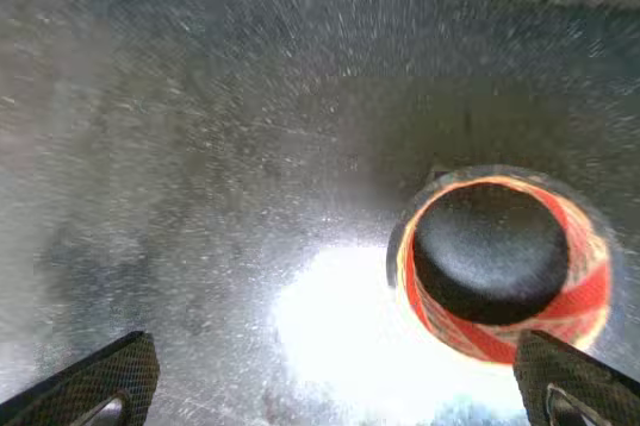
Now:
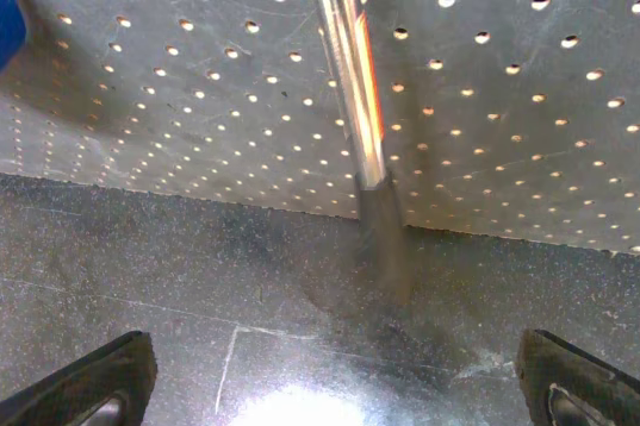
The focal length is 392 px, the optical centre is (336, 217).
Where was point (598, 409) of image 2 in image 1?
on the gripper
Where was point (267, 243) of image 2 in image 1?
[476, 54]
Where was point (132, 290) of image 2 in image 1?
[296, 118]
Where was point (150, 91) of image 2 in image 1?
out of view
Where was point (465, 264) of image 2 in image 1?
out of view
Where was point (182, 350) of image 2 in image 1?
[363, 189]
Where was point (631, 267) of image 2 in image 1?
out of view
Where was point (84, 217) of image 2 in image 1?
[226, 27]
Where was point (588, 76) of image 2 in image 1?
out of view
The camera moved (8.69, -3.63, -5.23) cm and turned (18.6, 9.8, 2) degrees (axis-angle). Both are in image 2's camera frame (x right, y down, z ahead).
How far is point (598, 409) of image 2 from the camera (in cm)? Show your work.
Match in image 1: it moves with the camera, so can't triangulate
Estimated depth ≈ 7.0 cm
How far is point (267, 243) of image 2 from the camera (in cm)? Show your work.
Match in image 1: (476, 54)
Lens distortion: small
Without the rotation = (476, 54) rotated by (-18.6, -9.8, -2) degrees = (393, 191)
Disparity in x = 393 - 267 = 126 px
Pixels from centre = 393 - 336 = 57 px
Depth = (focal length · move right - pixels from centre · move ahead) / disparity = (392 · 8.69 - 57 · (-5.23)) / 126 = (3406.48 - (-298.11)) / 126 = 3704.59 / 126 = 29.4 cm
